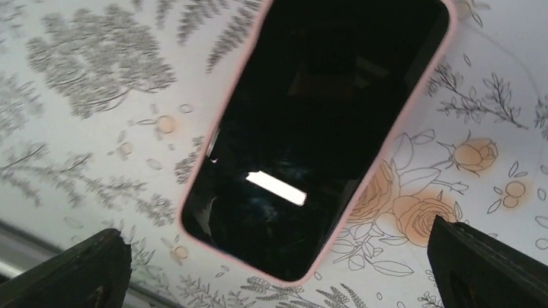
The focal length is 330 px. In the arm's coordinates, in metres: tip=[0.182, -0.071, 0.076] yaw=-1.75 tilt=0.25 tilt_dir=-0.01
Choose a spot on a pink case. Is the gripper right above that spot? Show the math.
Pink case: at (226, 107)
Going straight down, the gripper lands at: (292, 176)
Gap right in the picture ≈ -0.029 m
Gap up in the picture ≈ 0.033 m
Picture right, in the arm's axes = (cos(yaw), sin(yaw)) = (cos(-1.75), sin(-1.75)) = (-0.178, -0.984)
Picture up, in the arm's axes = (-sin(yaw), cos(yaw)) = (0.984, -0.178)
Move = gap right × picture right + gap up × picture up = -0.029 × (-0.178, -0.984) + 0.033 × (0.984, -0.178) = (0.038, 0.023) m
New position = tip + move = (0.182, -0.071) + (0.038, 0.023) = (0.220, -0.048) m
Length of the move = √(0.038² + 0.023²) = 0.044 m
Lined up (within 0.02 m)? 0.044 ≥ 0.02, so no
